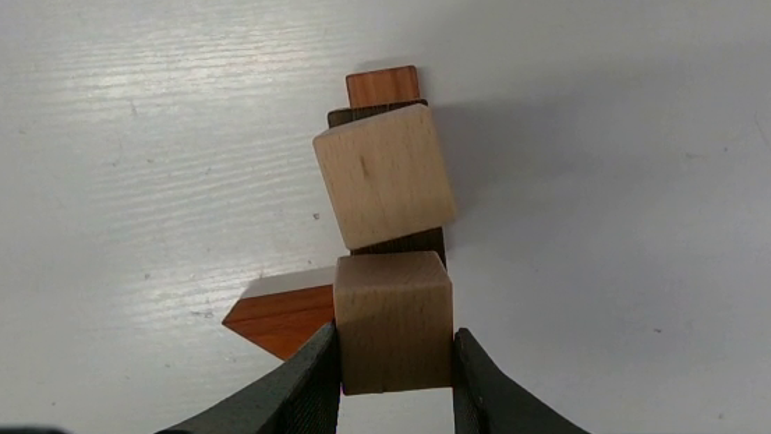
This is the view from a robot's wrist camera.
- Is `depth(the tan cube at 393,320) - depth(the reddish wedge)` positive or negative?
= negative
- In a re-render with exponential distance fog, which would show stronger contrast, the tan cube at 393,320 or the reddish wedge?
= the tan cube
